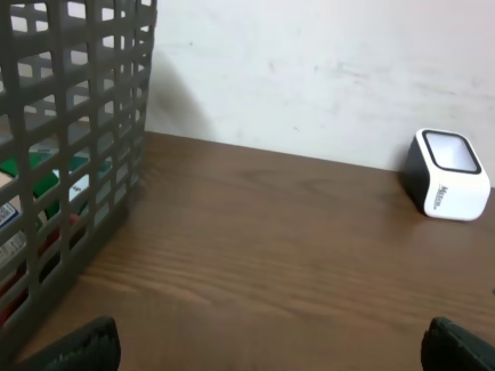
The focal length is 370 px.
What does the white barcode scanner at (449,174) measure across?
12.8 centimeters
